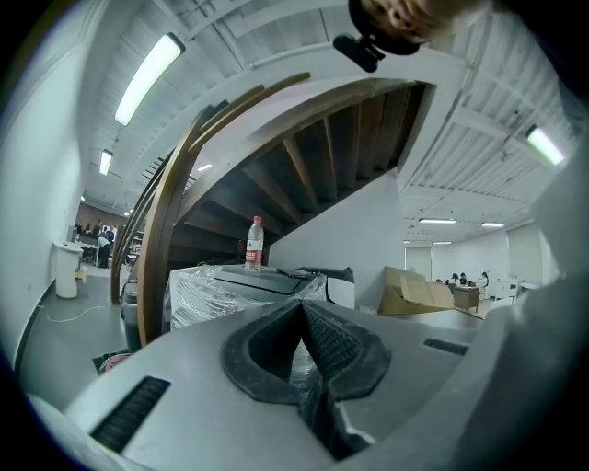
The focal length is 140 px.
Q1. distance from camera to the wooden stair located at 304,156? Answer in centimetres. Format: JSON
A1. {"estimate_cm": 95.2}

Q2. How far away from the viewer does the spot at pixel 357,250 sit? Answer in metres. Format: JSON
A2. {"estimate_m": 1.525}

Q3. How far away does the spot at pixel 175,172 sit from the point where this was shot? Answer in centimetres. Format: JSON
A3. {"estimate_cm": 69.1}

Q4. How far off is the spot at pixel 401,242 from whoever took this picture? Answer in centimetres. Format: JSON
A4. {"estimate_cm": 140.8}

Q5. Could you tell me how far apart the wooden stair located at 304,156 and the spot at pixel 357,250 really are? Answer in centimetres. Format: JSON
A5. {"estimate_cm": 115.7}

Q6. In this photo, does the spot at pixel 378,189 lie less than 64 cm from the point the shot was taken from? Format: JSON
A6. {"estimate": false}

